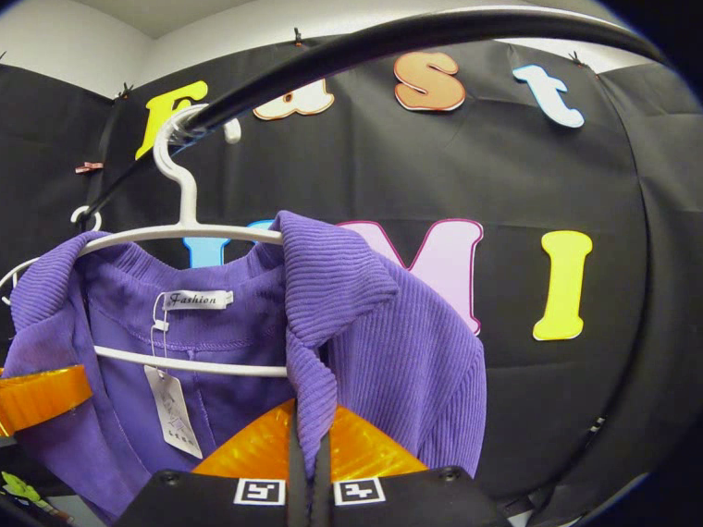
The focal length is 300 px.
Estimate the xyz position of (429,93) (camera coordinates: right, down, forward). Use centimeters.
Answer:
(21.8, -48.3, 61.9)

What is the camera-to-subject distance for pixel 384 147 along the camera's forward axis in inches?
24.56

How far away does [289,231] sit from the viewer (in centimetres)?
15.2

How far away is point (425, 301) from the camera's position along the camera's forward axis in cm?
16.1

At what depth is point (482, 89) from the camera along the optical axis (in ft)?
1.98

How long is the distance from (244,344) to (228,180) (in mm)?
614

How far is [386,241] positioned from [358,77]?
0.52 m

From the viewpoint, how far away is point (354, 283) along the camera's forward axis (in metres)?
0.14

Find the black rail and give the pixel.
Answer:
[397,41]

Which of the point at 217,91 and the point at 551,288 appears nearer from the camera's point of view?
the point at 551,288

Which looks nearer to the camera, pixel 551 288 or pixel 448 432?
pixel 448 432

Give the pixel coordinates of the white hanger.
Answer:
(184, 230)

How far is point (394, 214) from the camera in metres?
0.61

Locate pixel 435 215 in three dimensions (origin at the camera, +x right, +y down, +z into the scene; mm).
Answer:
(178, -112, 598)

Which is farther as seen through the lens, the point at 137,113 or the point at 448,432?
the point at 137,113

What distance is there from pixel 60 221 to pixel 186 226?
93.2cm

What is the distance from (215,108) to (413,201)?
52.1 centimetres

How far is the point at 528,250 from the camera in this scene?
564 millimetres

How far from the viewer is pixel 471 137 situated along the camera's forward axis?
0.60 metres

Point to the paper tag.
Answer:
(172, 397)
